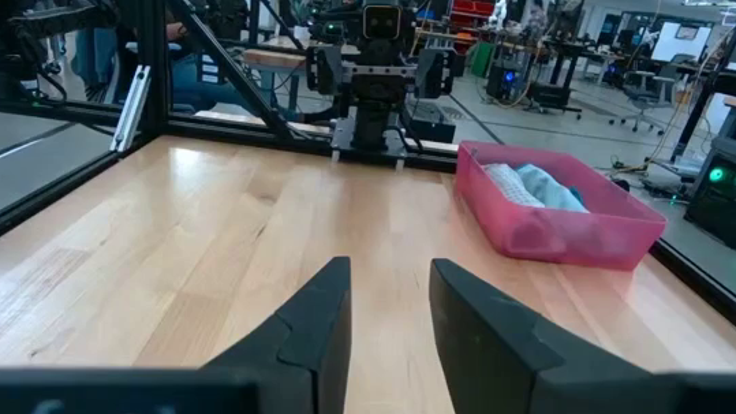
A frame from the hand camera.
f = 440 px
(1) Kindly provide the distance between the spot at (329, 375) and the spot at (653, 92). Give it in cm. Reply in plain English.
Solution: About 589.6 centimetres.
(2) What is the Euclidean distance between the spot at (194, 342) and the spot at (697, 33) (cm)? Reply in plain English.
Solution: approx 552.3 centimetres
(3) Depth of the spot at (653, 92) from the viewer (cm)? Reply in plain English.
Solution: Roughly 491.8 centimetres.
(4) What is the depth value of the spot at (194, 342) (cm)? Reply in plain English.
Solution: Maybe 31.4 centimetres.
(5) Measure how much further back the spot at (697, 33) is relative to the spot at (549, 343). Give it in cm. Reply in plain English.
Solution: 431.3 centimetres behind.
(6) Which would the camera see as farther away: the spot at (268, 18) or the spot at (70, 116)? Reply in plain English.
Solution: Farther: the spot at (268, 18)
